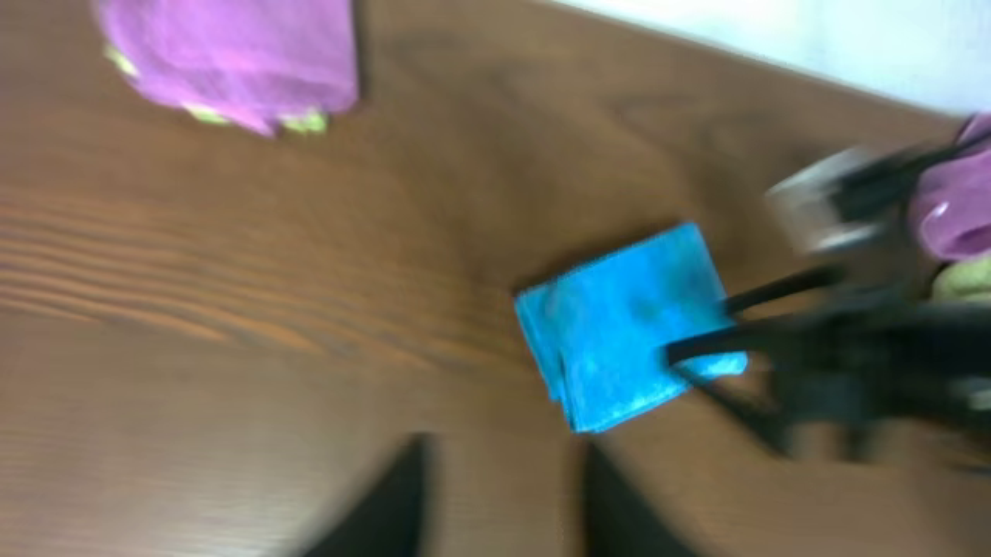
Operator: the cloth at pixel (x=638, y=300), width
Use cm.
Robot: roughly 14.3 cm
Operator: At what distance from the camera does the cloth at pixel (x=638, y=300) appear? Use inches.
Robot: Somewhere near 14.2 in.
